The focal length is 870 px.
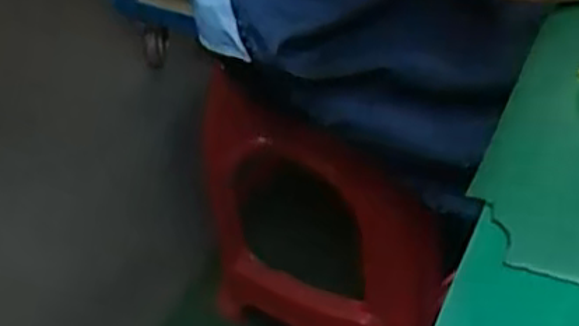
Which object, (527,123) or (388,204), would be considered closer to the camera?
(527,123)

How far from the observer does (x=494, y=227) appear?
1.493 feet

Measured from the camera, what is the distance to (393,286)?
106.7cm

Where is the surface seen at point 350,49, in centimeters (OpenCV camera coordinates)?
(5.4, -10.0, 76.7)

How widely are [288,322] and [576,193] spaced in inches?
29.72

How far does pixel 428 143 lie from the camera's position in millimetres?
794

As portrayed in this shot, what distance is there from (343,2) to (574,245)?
0.374 m

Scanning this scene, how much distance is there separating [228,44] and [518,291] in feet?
1.564

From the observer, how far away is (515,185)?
1.560ft

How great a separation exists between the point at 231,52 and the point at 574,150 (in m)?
0.413

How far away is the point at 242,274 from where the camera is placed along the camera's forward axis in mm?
1219

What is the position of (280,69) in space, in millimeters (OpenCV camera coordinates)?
(-8, -86, 797)

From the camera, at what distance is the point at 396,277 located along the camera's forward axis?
1052 millimetres

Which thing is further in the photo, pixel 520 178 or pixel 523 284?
pixel 520 178

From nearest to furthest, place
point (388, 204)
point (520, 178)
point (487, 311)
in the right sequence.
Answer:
point (487, 311) → point (520, 178) → point (388, 204)

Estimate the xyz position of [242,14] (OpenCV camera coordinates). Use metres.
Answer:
(-0.043, -0.136, 0.800)

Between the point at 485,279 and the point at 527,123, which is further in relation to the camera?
the point at 527,123

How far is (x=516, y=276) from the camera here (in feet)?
1.417

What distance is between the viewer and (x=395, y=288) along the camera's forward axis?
3.509 feet

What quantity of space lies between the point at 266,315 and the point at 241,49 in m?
0.514

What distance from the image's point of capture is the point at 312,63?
2.550 ft

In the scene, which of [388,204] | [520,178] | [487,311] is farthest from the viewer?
[388,204]

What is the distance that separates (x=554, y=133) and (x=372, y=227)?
0.513 meters
